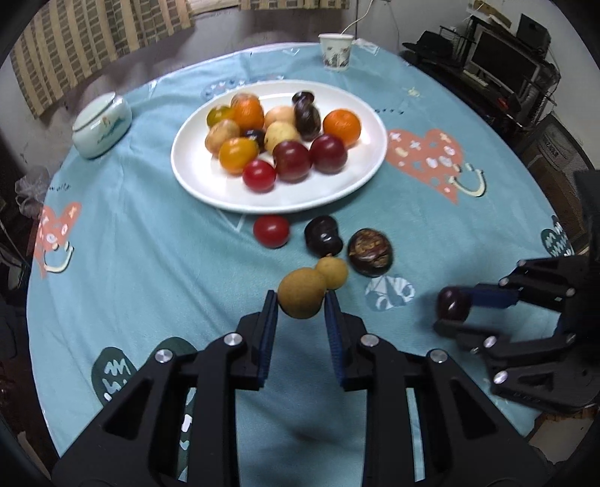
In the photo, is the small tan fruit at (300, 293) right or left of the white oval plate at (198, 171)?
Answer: right
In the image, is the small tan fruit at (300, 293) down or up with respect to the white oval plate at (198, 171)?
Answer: down
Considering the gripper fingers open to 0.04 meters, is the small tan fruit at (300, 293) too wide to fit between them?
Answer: nope
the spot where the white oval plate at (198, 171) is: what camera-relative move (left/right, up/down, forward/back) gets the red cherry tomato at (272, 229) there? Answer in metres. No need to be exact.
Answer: left: 0.09 meters; up: 0.07 meters; forward: 0.04 meters
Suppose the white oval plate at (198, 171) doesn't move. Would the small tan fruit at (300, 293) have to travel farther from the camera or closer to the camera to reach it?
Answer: farther
